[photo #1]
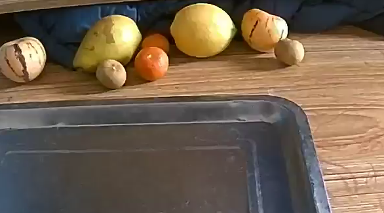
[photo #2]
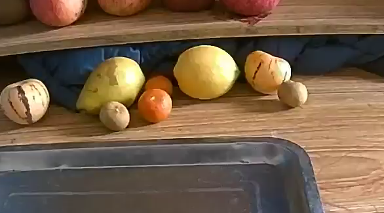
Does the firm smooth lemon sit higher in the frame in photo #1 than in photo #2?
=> yes
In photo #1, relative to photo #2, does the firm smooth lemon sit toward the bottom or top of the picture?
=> top
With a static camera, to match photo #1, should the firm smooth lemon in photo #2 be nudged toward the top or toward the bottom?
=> toward the top
